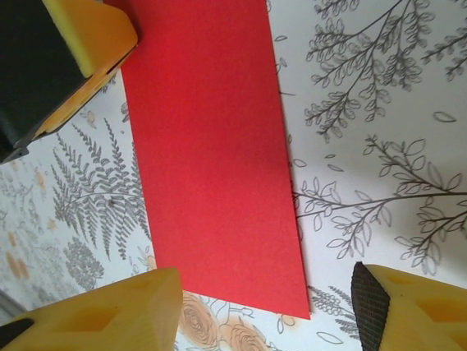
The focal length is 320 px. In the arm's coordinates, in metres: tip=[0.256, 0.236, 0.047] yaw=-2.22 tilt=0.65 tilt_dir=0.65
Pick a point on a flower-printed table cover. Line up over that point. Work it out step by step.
Flower-printed table cover: at (400, 54)
Going straight down, the gripper lands at: (324, 230)
Error right in the picture ≈ 0.021 m
Error up in the picture ≈ 0.063 m
Picture right, in the arm's axes = (cos(yaw), sin(yaw)) = (cos(-2.22), sin(-2.22)) = (-0.605, -0.797)
Picture up, in the arm's axes = (-sin(yaw), cos(yaw)) = (0.797, -0.605)
Move = error right × picture right + error up × picture up = 0.021 × (-0.605, -0.797) + 0.063 × (0.797, -0.605) = (0.038, -0.055) m
Goal = tip + move = (0.256, 0.236) + (0.038, -0.055) = (0.294, 0.181) m
Length of the move = √(0.038² + (-0.055)²) = 0.067 m
Lined up before the move (within 0.02 m)? 0.067 ≥ 0.02, so no
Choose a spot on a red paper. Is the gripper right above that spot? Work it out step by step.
Red paper: at (201, 79)
Going straight down, the gripper lands at: (324, 230)
Error right in the picture ≈ -0.059 m
Error up in the picture ≈ 0.056 m
Picture right, in the arm's axes = (cos(yaw), sin(yaw)) = (cos(-2.22), sin(-2.22)) = (-0.605, -0.797)
Picture up, in the arm's axes = (-sin(yaw), cos(yaw)) = (0.797, -0.605)
Move = error right × picture right + error up × picture up = -0.059 × (-0.605, -0.797) + 0.056 × (0.797, -0.605) = (0.080, 0.013) m
Goal = tip + move = (0.256, 0.236) + (0.080, 0.013) = (0.336, 0.249) m
Length of the move = √(0.080² + 0.013²) = 0.081 m
Lined up (within 0.02 m)? 0.081 ≥ 0.02, so no
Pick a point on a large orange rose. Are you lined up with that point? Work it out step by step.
Large orange rose: at (198, 324)
Going straight down, the gripper lands at: (324, 230)
Error right in the picture ≈ -0.079 m
Error up in the picture ≈ -0.086 m
Picture right, in the arm's axes = (cos(yaw), sin(yaw)) = (cos(-2.22), sin(-2.22)) = (-0.605, -0.797)
Picture up, in the arm's axes = (-sin(yaw), cos(yaw)) = (0.797, -0.605)
Move = error right × picture right + error up × picture up = -0.079 × (-0.605, -0.797) + (-0.086) × (0.797, -0.605) = (-0.021, 0.115) m
Goal = tip + move = (0.256, 0.236) + (-0.021, 0.115) = (0.235, 0.351) m
Length of the move = √((-0.021)² + 0.115²) = 0.117 m
Lined up (within 0.02 m)? 0.117 ≥ 0.02, so no
